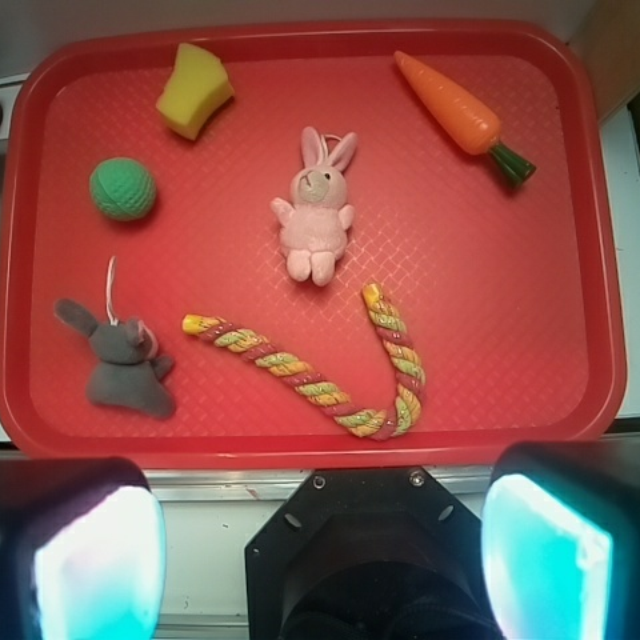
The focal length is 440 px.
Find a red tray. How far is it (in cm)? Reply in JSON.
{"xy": [532, 266], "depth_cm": 29.6}
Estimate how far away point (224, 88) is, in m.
0.299
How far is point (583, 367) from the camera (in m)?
0.289
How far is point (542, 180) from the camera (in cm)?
30.2
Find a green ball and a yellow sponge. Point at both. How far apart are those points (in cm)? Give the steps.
Green ball: pixel (124, 188), depth ≈ 27.9 cm
Yellow sponge: pixel (195, 92), depth ≈ 29.3 cm
Offset in the image plane ≈ 8.2 cm
Depth offset = 29.3 − 27.9 = 1.4 cm
Distance = √(offset in the image plane² + depth offset²) = √(8.2² + 1.4²) = 8.3 cm
